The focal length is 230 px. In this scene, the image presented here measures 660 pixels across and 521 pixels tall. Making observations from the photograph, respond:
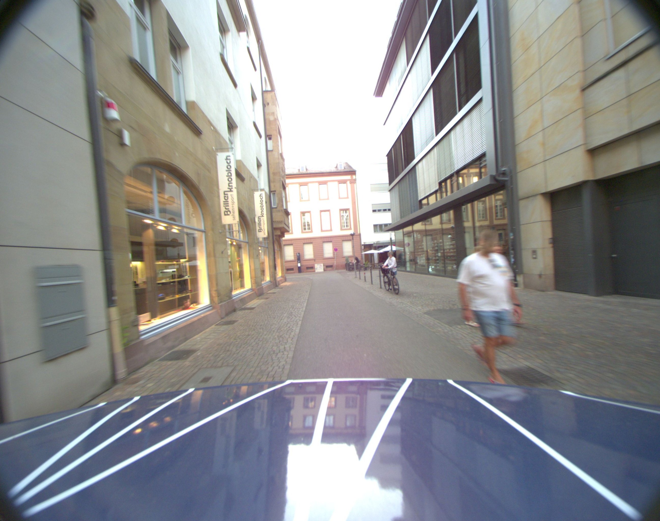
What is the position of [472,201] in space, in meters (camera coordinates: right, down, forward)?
(6.30, -2.73, 10.34)

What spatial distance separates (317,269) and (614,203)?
27.6 meters

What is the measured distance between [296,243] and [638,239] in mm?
29253

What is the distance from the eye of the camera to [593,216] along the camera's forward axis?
6032 mm

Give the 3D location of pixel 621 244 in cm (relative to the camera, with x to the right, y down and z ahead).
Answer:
(739, -48, 590)

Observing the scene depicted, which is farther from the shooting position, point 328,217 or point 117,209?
point 328,217

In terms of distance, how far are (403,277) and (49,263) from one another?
619 inches

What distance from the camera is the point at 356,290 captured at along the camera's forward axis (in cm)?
1228

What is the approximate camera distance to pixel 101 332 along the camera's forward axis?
2.96 m

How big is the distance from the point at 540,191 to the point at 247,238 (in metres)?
10.7

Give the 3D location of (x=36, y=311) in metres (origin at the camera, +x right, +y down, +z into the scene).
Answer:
(-2.88, 0.47, 2.27)

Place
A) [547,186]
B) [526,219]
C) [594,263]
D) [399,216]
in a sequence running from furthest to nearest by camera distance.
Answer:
[399,216] → [526,219] → [547,186] → [594,263]

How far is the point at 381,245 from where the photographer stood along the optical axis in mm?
32783

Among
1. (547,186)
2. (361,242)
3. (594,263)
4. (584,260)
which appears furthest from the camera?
(361,242)

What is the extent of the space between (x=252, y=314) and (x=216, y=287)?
1637 mm

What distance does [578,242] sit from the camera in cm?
654

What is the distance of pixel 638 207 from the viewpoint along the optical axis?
553 cm

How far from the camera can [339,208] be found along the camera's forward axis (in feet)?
105

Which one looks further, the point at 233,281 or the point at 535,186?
the point at 233,281

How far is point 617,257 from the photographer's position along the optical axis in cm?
597

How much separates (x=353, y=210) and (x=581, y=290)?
27281 mm

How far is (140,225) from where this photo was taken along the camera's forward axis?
13.6 ft
